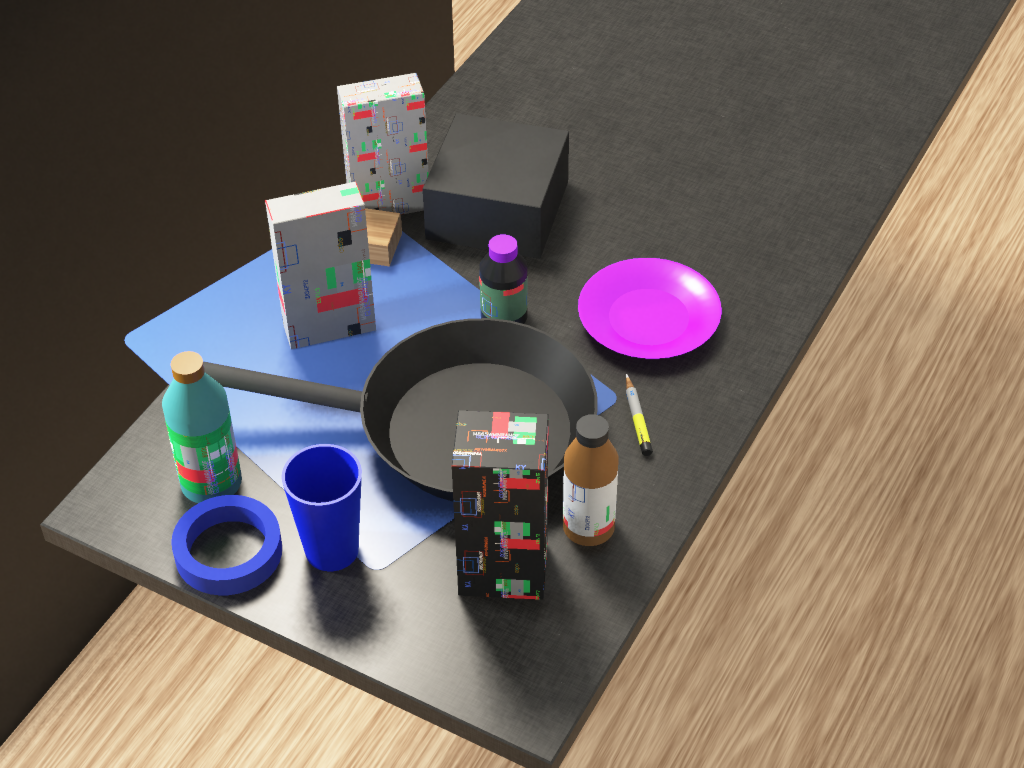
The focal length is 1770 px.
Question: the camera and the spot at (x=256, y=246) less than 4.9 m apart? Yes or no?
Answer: yes

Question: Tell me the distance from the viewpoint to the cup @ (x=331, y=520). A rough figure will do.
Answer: 1.6 m

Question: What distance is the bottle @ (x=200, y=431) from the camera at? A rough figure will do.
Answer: 1.7 m

